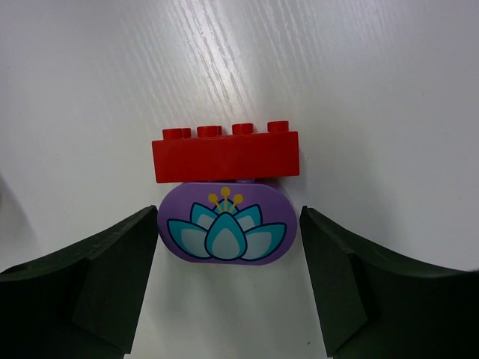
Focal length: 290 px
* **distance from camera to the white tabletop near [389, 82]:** 143 mm.
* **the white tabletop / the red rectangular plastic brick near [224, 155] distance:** 90 mm.
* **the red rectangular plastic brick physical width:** 20 mm.
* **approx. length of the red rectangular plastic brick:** 63 mm.
